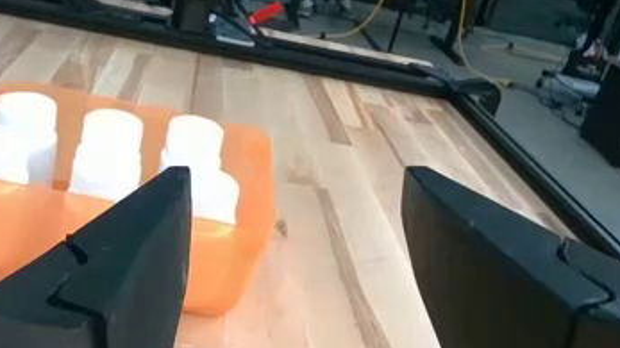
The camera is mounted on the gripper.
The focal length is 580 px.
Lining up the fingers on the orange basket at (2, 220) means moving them 0.138 m to the left and 0.104 m down.
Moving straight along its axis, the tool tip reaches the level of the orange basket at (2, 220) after 0.158 m.
